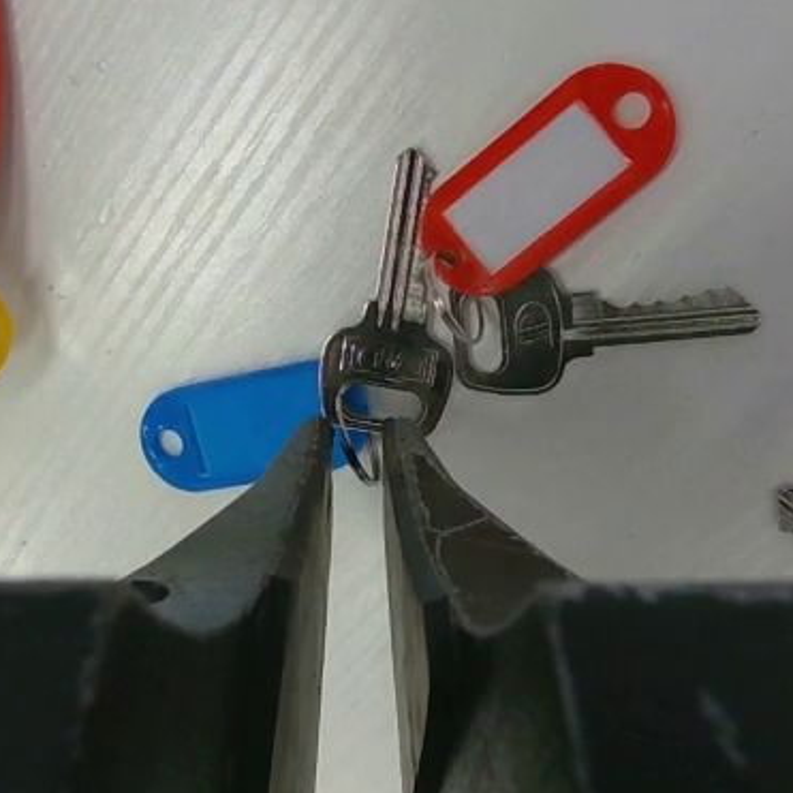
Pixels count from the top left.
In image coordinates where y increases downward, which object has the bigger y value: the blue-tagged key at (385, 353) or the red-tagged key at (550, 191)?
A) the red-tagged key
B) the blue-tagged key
B
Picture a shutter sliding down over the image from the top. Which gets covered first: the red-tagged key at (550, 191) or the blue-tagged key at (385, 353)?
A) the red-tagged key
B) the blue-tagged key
A
